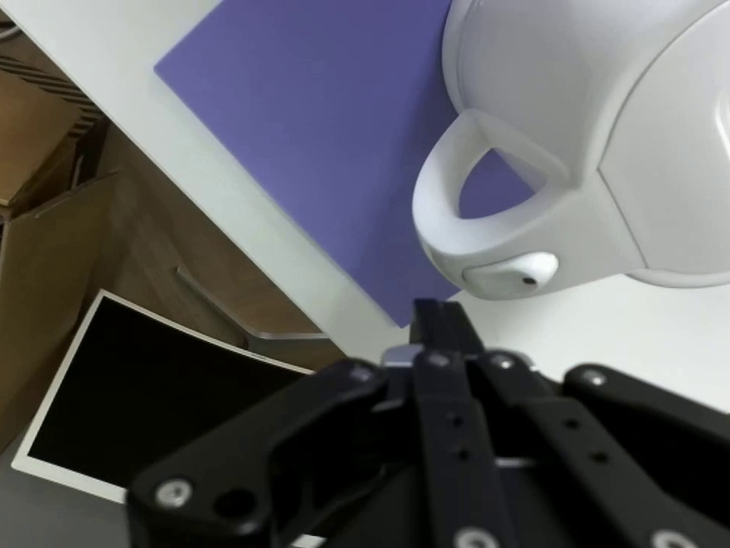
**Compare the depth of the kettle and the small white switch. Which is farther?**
the small white switch

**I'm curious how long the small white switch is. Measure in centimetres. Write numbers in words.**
four centimetres

